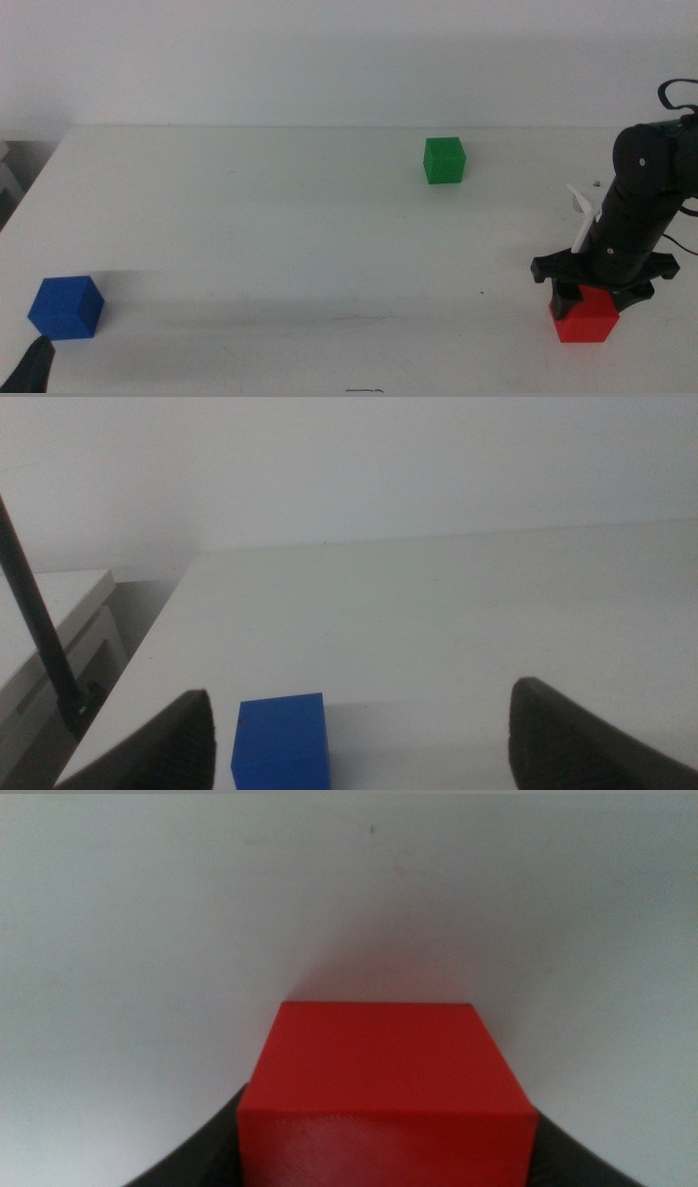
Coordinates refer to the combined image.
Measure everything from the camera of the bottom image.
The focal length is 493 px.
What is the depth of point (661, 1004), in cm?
13.9
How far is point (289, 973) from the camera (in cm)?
13.6
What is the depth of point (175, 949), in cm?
13.3
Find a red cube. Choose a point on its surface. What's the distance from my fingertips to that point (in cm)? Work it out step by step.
Where the fingertips would meet: pixel (376, 1120), depth ≈ 11.9 cm
Red cube: pixel (384, 1080), depth ≈ 9.8 cm
Ahead = object depth - fingertip depth = 9.8 - 11.9 = -2.1 cm
Right of the fingertips ≈ 0.0 cm
Down from the fingertips ≈ -1.3 cm
Distance = √(ahead² + right² + down²) = √((-2.1)² + 0.0² + (-1.3)²) = 2.5 cm
